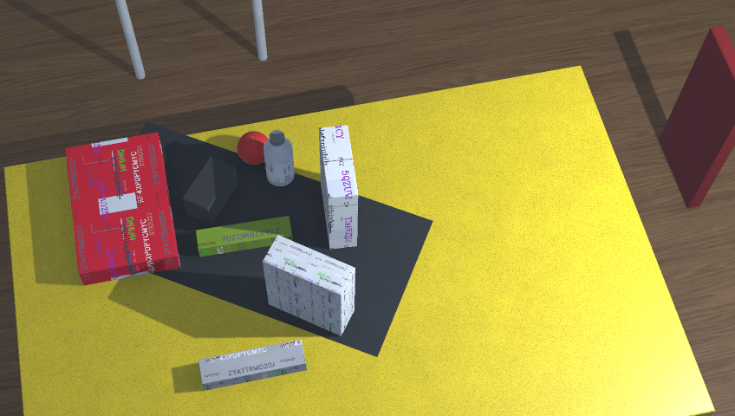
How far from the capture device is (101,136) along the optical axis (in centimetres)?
330.6

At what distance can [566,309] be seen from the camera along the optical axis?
2164 millimetres

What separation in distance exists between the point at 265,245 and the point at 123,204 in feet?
0.959

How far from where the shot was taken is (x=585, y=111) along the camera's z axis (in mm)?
2391

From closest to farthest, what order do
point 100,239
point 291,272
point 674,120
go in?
point 291,272 < point 100,239 < point 674,120

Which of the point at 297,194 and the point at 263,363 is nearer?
the point at 263,363

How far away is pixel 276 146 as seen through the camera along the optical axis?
217.4 cm

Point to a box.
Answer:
(252,365)

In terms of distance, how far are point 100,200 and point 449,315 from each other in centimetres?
72.8

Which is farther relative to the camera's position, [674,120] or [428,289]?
[674,120]

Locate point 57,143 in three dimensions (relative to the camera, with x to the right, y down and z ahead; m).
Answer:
(-0.921, -0.192, 3.292)

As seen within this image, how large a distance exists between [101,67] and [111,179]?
4.264 feet

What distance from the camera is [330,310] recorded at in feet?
6.699

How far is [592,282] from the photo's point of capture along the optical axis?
2193mm

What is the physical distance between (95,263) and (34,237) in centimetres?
17.4

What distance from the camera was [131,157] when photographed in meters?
2.251

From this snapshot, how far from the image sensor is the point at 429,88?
3.412 m

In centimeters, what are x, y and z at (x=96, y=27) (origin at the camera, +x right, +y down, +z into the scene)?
(-85.7, -57.1, 350.3)
